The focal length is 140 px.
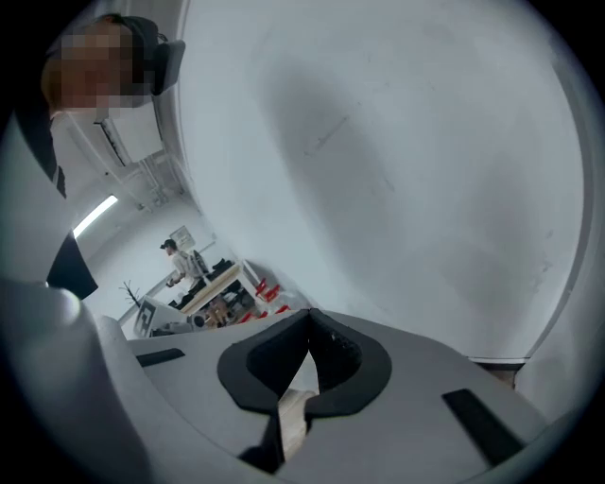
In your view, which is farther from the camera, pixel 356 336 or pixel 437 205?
pixel 437 205

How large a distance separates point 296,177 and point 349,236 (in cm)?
21.8

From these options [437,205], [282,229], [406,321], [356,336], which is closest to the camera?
[356,336]

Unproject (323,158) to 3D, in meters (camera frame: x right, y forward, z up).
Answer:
(0.037, 0.290, 0.182)

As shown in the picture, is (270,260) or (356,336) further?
(270,260)

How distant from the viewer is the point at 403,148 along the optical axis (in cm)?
18.1

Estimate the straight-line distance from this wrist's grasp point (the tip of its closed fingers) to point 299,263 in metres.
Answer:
0.541

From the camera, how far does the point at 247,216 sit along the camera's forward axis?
0.758m

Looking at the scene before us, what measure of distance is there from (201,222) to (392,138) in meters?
3.504

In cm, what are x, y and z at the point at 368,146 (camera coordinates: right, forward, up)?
(10.9, 21.6, 16.8)

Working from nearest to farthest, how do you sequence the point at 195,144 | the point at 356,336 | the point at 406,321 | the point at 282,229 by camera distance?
the point at 356,336
the point at 406,321
the point at 282,229
the point at 195,144

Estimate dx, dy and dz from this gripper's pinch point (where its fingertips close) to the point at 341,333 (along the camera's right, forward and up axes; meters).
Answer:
(0.027, -0.035, 0.000)

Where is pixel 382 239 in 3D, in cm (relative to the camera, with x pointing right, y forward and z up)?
(16.9, 29.9, 0.1)

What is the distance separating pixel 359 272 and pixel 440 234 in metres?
0.244

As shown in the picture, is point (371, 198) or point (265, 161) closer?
point (371, 198)

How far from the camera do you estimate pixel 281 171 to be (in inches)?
15.92

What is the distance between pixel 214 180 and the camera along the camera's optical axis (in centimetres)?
85.4

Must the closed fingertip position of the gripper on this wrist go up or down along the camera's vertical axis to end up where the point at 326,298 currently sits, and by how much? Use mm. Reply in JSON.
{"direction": "down", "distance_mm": 225}

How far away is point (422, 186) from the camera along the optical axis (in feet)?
0.629

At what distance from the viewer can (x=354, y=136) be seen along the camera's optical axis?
222 mm

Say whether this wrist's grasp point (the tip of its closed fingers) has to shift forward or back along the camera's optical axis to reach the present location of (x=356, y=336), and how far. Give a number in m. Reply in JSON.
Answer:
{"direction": "back", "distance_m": 0.039}

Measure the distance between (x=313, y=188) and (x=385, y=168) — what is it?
0.186 metres

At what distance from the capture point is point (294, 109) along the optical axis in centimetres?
25.7

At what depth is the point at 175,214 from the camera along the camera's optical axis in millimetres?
2409

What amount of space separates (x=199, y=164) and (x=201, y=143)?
29.5 centimetres

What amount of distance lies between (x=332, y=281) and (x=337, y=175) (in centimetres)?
38.9

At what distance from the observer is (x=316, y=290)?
68.0 centimetres
